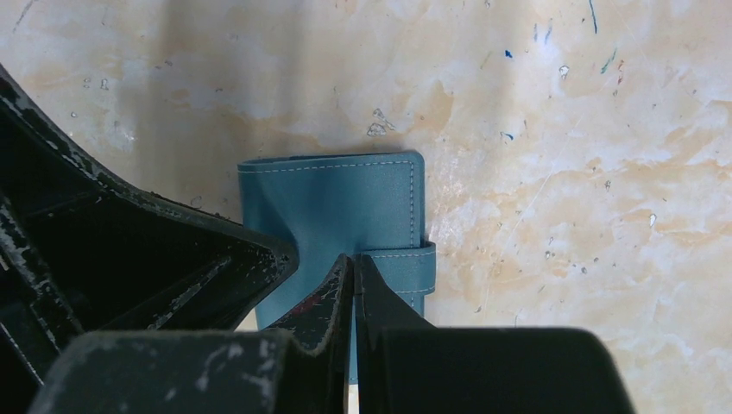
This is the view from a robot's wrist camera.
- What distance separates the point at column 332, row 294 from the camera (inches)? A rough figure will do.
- 4 in, roughly.
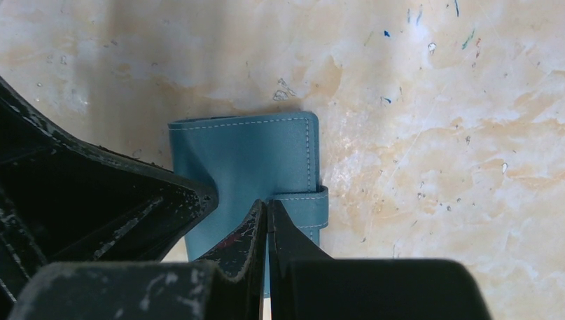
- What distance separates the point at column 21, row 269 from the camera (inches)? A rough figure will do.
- 3 in, roughly.
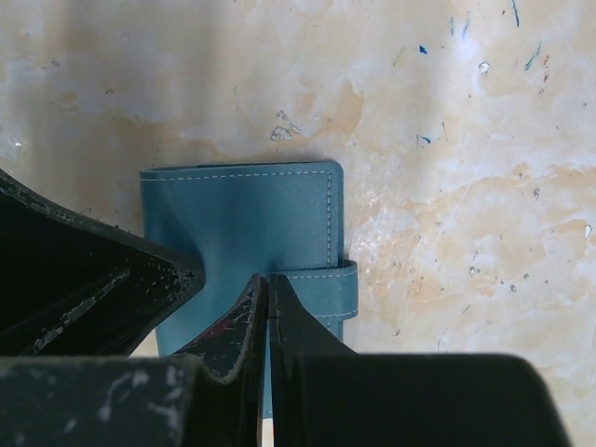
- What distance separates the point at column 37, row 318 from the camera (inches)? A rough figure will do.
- 4 in, roughly.
